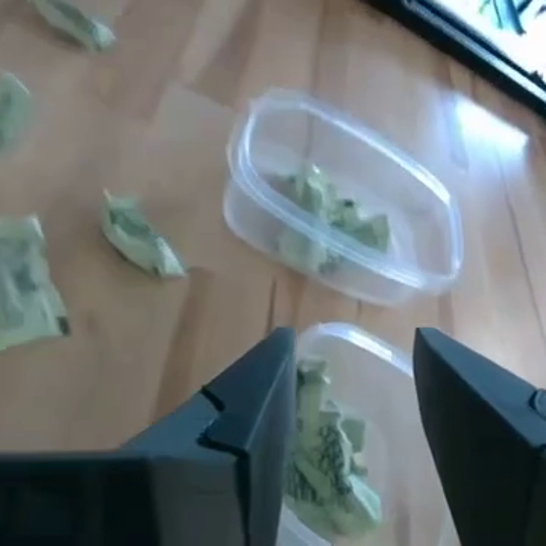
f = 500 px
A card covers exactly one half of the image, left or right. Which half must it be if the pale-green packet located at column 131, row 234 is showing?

Right

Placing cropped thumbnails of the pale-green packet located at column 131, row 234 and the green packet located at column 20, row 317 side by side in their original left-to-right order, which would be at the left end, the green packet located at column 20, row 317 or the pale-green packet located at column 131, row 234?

The green packet

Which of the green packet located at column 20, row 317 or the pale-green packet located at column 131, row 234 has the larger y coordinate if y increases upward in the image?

The pale-green packet

